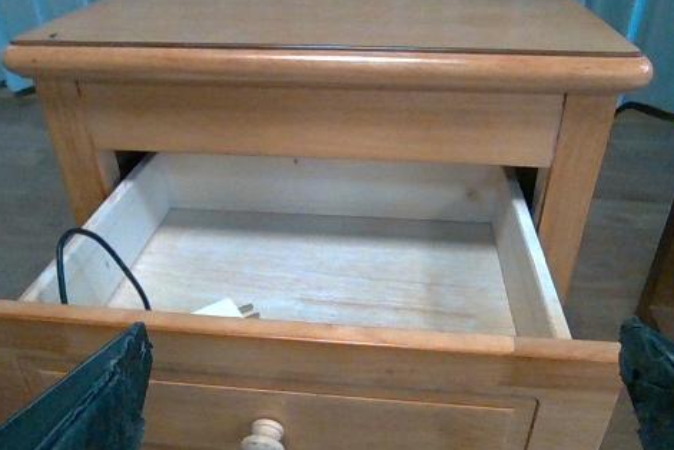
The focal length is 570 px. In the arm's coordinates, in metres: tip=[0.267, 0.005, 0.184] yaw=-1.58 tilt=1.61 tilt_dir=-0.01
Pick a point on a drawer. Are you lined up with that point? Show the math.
Drawer: at (299, 351)
Where the gripper would land if lowered straight down: below the picture
Gap right in the picture ≈ -0.028 m
Gap up in the picture ≈ 0.146 m
Picture right, in the arm's axes = (cos(yaw), sin(yaw)) = (cos(-1.58), sin(-1.58)) = (-0.009, -1.000)
Picture up, in the arm's axes = (-sin(yaw), cos(yaw)) = (1.000, -0.009)
Move = gap right × picture right + gap up × picture up = -0.028 × (-0.009, -1.000) + 0.146 × (1.000, -0.009) = (0.146, 0.027) m
Goal = tip + move = (0.267, 0.005) + (0.146, 0.027) = (0.413, 0.032) m
Length of the move = √(0.146² + 0.027²) = 0.148 m
Lined up (within 0.02 m)? 0.148 ≥ 0.02, so no
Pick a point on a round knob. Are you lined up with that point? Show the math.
Round knob: at (264, 440)
Where the gripper would land if lowered straight down: below the picture
Gap right in the picture ≈ -0.050 m
Gap up in the picture ≈ 0.137 m
Picture right, in the arm's axes = (cos(yaw), sin(yaw)) = (cos(-1.58), sin(-1.58)) = (-0.009, -1.000)
Picture up, in the arm's axes = (-sin(yaw), cos(yaw)) = (1.000, -0.009)
Move = gap right × picture right + gap up × picture up = -0.050 × (-0.009, -1.000) + 0.137 × (1.000, -0.009) = (0.137, 0.049) m
Goal = tip + move = (0.267, 0.005) + (0.137, 0.049) = (0.404, 0.054) m
Length of the move = √(0.137² + 0.049²) = 0.145 m
Lined up (within 0.02 m)? 0.145 ≥ 0.02, so no
